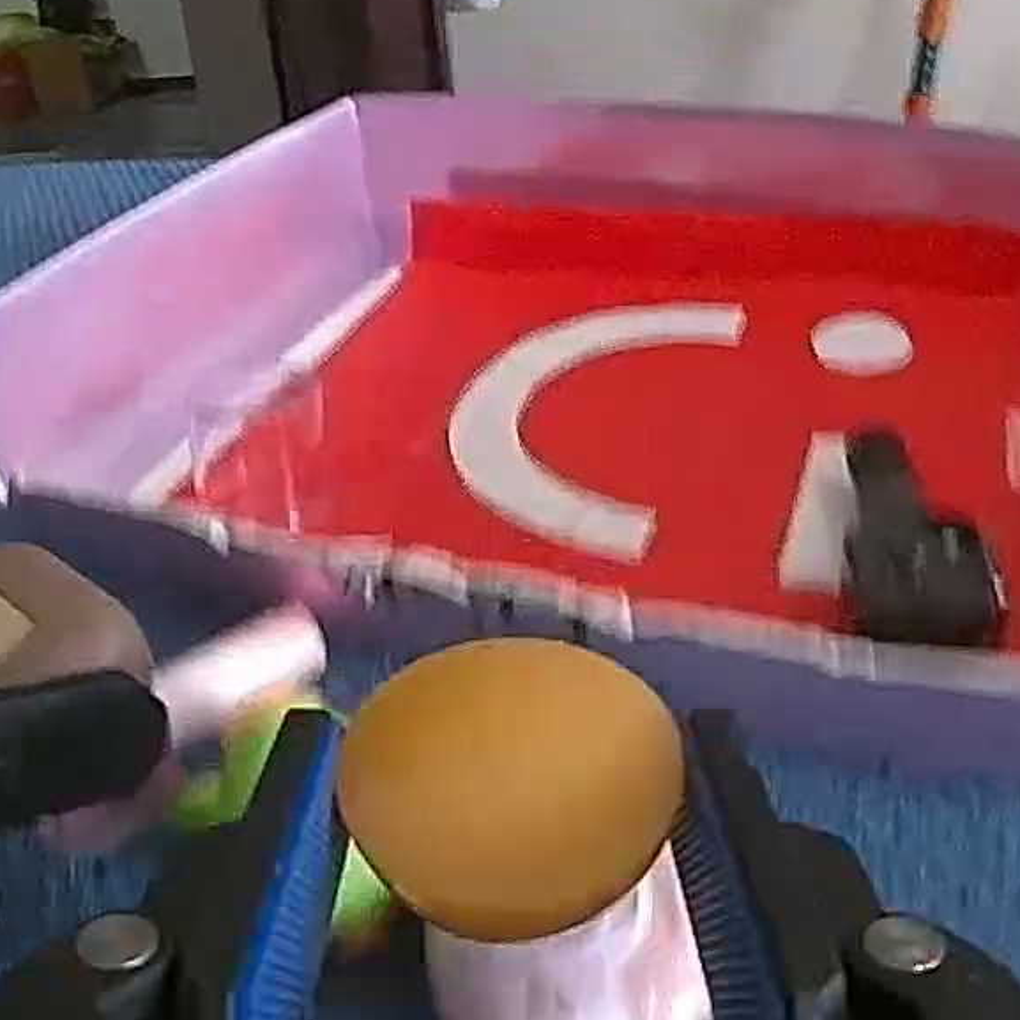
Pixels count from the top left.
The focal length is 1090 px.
estimated width of the orange disc: 36 millimetres.
camera depth of the orange disc: 112 millimetres.
